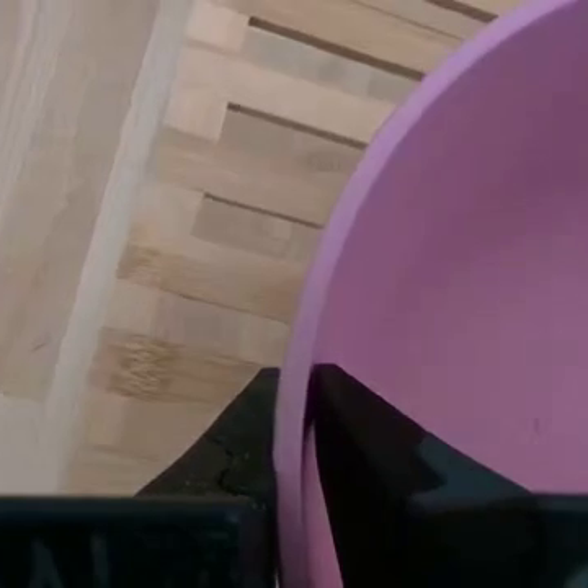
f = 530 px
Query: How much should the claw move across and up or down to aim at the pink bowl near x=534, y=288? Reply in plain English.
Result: The in-plane displacement between the gripper axis and the pink bowl amounts to 0.072 m to the right and 0.007 m up.
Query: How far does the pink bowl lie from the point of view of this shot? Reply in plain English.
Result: The camera sees the pink bowl at a depth of 0.146 m.
